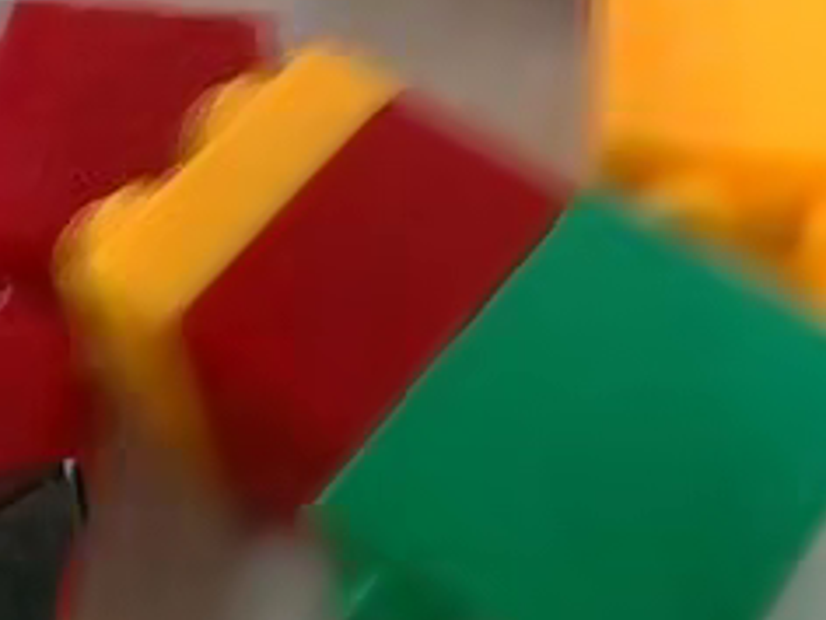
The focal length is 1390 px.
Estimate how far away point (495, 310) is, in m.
0.11
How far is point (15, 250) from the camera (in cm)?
12.4
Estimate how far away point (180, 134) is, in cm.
12.8
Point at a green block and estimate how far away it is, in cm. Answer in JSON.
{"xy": [607, 478], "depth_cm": 9.9}
